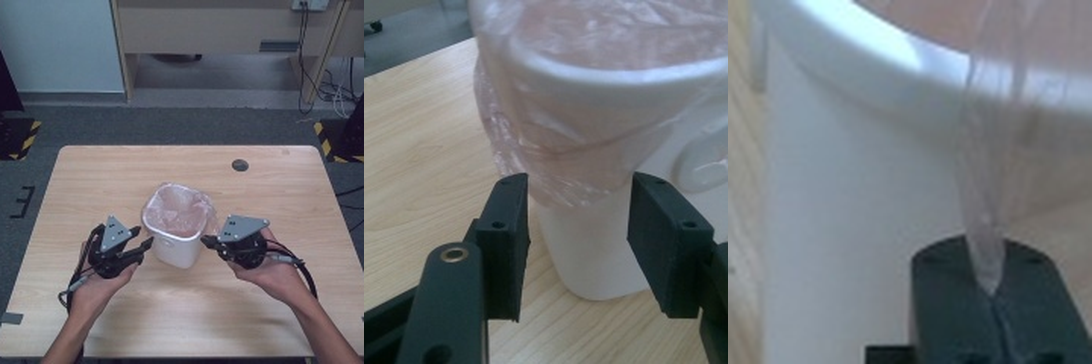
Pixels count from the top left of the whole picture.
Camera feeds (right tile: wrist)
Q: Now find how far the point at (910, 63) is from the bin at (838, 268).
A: 5.8 centimetres
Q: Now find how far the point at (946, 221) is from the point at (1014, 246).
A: 1.2 centimetres
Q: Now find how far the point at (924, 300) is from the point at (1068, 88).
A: 3.0 centimetres
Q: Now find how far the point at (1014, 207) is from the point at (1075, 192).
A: 0.8 centimetres
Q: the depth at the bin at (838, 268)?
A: 13.9 centimetres
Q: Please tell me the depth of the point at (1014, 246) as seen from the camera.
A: 10.7 centimetres
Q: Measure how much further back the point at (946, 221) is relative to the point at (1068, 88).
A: 2.2 centimetres
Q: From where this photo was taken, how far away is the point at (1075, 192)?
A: 10.4 centimetres
